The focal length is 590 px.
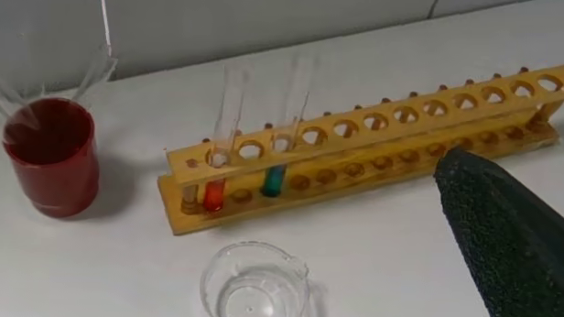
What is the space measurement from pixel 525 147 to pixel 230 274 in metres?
0.33

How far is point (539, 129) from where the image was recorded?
0.67 metres

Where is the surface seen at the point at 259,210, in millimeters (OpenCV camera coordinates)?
(-23, 49, 570)

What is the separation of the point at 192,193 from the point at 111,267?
10.1cm

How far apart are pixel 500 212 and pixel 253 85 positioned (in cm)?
57.3

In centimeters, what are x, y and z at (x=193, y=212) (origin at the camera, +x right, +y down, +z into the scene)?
(-8.4, 5.1, 55.2)

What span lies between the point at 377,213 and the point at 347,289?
0.294 ft

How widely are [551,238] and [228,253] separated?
459mm

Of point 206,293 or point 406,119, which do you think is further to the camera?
point 406,119

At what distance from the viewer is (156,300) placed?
20.00 inches

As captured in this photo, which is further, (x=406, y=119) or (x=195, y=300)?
(x=406, y=119)

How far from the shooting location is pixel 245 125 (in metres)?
0.64

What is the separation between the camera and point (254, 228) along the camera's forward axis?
56.6 centimetres

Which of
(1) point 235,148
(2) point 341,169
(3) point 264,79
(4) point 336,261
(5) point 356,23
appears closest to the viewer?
(1) point 235,148

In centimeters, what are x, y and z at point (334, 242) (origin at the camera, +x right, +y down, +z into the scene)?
(4.6, 7.8, 56.9)

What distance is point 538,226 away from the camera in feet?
0.34

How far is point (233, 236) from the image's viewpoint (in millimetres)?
557

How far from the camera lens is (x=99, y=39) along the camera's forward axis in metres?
0.62

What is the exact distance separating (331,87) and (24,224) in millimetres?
364

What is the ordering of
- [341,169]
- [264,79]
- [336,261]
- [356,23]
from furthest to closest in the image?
[356,23]
[264,79]
[341,169]
[336,261]

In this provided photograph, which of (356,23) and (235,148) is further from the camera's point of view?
(356,23)

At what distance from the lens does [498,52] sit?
753 millimetres

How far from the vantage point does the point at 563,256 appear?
0.324 feet
